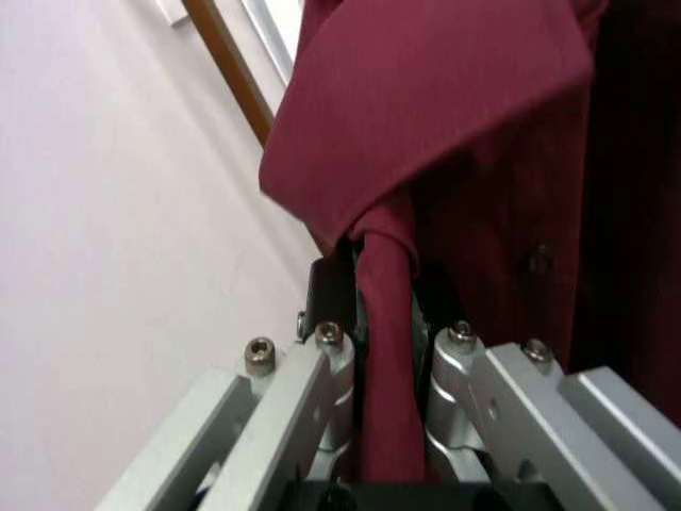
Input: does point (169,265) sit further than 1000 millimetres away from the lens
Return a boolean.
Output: False
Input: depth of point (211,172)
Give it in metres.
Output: 0.719
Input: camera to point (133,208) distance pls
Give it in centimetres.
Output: 56.5
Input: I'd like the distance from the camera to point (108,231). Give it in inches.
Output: 20.6
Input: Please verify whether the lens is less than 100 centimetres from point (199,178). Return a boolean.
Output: True
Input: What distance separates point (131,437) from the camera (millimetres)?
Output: 482
